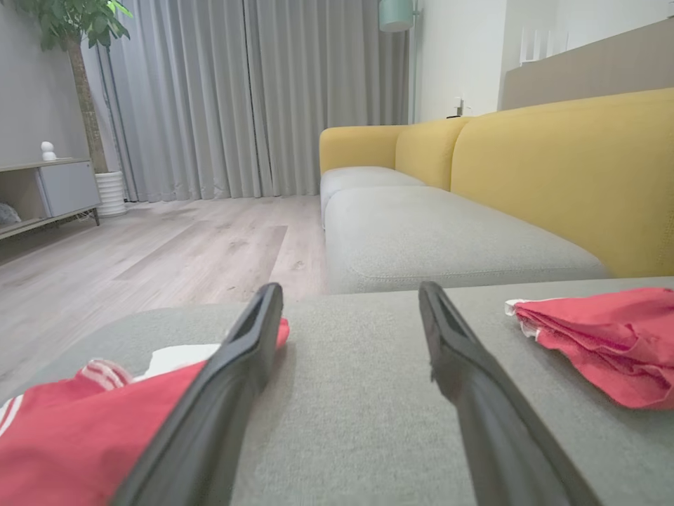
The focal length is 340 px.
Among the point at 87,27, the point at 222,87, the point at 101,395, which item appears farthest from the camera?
the point at 222,87

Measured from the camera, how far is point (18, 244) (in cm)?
219.9

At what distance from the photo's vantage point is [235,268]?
1.66 m

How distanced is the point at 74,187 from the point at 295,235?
1562mm

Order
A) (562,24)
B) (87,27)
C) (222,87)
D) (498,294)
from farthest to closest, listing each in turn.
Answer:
(222,87)
(87,27)
(562,24)
(498,294)

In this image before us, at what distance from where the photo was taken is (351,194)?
1.44 meters

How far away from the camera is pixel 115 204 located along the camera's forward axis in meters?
2.92

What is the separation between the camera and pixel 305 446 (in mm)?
230

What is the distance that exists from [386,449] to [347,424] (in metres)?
0.04

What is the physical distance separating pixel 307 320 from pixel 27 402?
249 mm

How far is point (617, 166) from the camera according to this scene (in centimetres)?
69.7

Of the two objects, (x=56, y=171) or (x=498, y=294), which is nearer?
(x=498, y=294)

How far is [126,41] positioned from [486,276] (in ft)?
12.90

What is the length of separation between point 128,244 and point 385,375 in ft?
7.42

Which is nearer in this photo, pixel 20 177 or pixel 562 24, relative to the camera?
pixel 562 24

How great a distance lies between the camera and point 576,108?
0.87 meters

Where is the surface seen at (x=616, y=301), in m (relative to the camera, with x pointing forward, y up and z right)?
(0.288, -0.042, 0.249)

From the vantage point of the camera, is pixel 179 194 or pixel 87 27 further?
pixel 179 194

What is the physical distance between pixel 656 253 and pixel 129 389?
0.86 meters

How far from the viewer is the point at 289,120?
3.51 metres

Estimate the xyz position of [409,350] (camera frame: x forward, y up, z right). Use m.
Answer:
(0.326, -0.094, 0.070)

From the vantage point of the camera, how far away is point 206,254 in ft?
6.18

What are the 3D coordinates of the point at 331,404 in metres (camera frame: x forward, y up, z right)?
(0.266, -0.120, -0.005)
